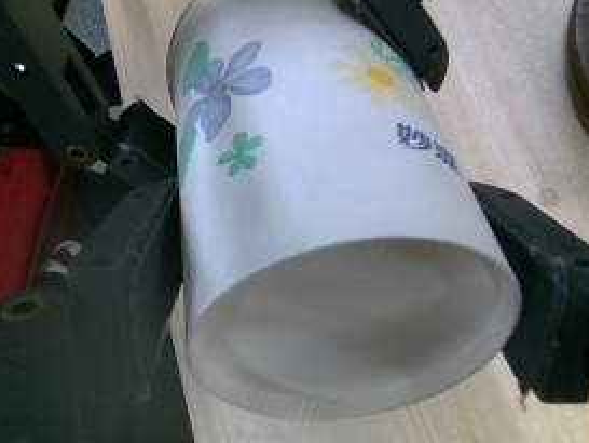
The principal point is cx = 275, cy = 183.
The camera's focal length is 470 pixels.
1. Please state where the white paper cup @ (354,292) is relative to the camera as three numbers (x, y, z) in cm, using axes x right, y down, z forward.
(1.1, 1.5, 6.3)
